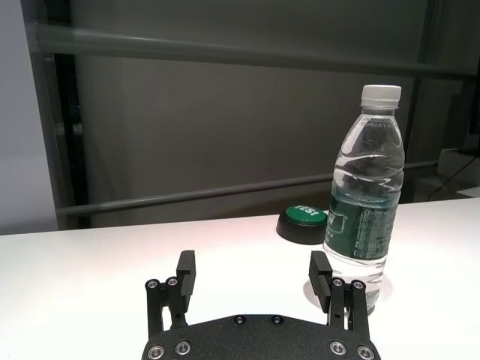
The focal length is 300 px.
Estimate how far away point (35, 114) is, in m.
0.426
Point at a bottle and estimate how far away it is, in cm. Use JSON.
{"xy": [370, 159], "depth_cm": 25.6}
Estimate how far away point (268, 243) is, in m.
0.442
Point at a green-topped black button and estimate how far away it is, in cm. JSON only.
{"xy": [302, 224], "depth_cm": 43.9}
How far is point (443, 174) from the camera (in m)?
1.128
